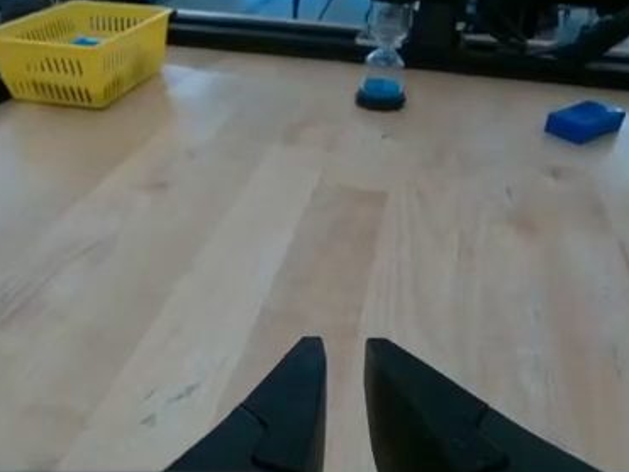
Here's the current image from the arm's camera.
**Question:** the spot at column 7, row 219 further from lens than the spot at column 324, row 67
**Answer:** Nope.

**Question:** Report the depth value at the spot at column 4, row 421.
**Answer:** 20.4 cm.

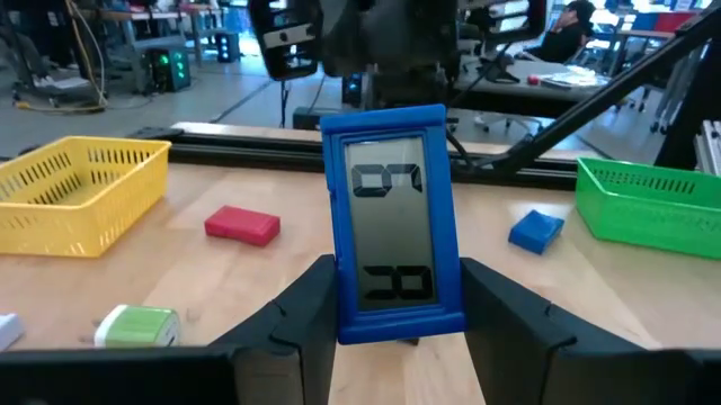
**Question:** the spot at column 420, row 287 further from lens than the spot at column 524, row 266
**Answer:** Nope.

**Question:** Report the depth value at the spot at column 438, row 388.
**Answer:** 21.8 cm.

